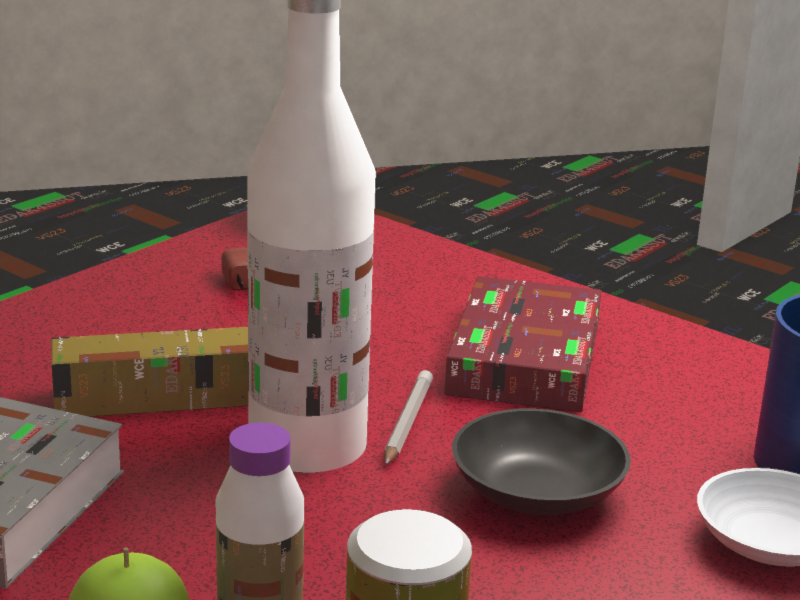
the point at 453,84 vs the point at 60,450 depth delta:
268.4 cm
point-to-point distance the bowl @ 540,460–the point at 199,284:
35.9 cm
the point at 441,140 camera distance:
362.3 cm
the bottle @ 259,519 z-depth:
73.9 cm
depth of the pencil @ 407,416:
99.1 cm
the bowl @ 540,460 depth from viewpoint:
95.6 cm
